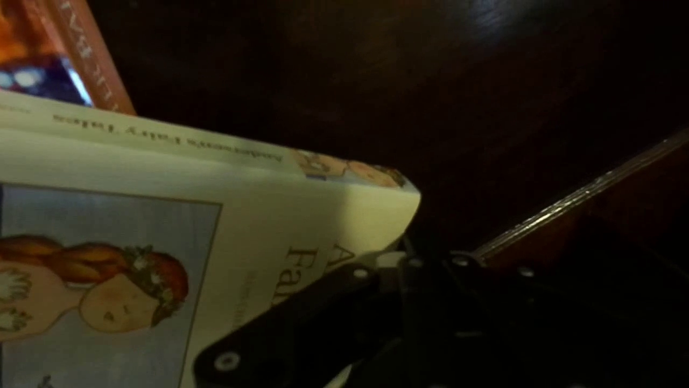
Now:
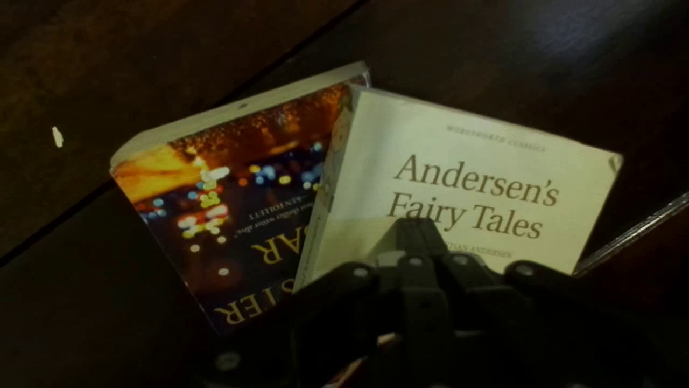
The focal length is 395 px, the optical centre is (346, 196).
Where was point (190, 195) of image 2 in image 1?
out of view
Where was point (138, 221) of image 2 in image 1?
out of view
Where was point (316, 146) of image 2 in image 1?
out of view
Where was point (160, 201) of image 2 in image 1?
out of view
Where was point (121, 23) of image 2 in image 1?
out of view
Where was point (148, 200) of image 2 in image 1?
out of view
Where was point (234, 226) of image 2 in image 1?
out of view
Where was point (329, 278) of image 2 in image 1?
on the gripper
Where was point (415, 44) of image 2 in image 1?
out of view
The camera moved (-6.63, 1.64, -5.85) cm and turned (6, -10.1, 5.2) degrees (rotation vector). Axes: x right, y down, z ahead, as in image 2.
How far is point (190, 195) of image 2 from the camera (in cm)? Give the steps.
Match in image 1: out of view, so can't triangulate
Depth ≈ 16.0 cm
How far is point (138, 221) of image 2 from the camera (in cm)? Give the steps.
Match in image 1: out of view, so can't triangulate
Depth ≈ 18.9 cm
